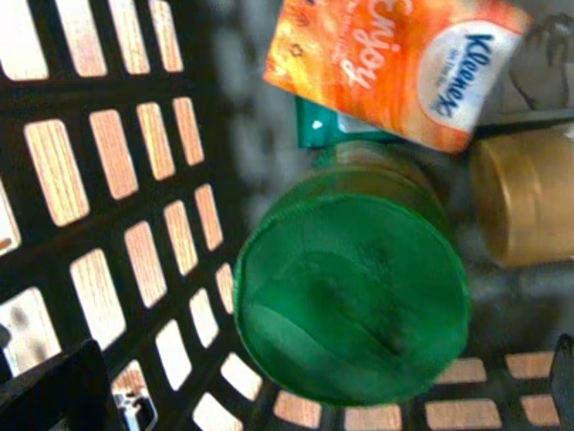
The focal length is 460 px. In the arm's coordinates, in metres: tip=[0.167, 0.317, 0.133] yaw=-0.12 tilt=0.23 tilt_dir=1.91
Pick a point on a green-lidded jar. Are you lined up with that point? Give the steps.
Green-lidded jar: pixel (353, 305)
Spot straight below the gripper: (338, 305)
Gap right in the image ≈ 0.004 m
Gap up in the image ≈ 0.000 m
Image right, in the arm's axes = (cos(yaw), sin(yaw)) = (cos(-0.12), sin(-0.12)) = (0.993, -0.120)
Image up, in the arm's axes = (-sin(yaw), cos(yaw)) = (0.120, 0.993)
Move = gap right × image right + gap up × image up = 0.004 × (0.993, -0.120) + 0.000 × (0.120, 0.993) = (0.004, 0.000) m
New position = tip + move = (0.167, 0.317) + (0.004, 0.000) = (0.171, 0.317) m
Length of the move = √(0.004² + 0.000²) = 0.004 m
Lined up (within 0.02 m)? 0.004 < 0.02, so yes
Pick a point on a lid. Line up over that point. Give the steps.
Lid: pixel (530, 189)
Spot straight below the gripper: (338, 305)
Gap right in the image ≈ 0.056 m
Gap up in the image ≈ 0.025 m
Image right, in the arm's axes = (cos(yaw), sin(yaw)) = (cos(-0.12), sin(-0.12)) = (0.993, -0.120)
Image up, in the arm's axes = (-sin(yaw), cos(yaw)) = (0.120, 0.993)
Move = gap right × image right + gap up × image up = 0.056 × (0.993, -0.120) + 0.025 × (0.120, 0.993) = (0.059, 0.018) m
New position = tip + move = (0.167, 0.317) + (0.059, 0.018) = (0.226, 0.335) m
Length of the move = √(0.059² + 0.018²) = 0.062 m
Lined up already (within 0.02 m)? 0.062 ≥ 0.02, so no
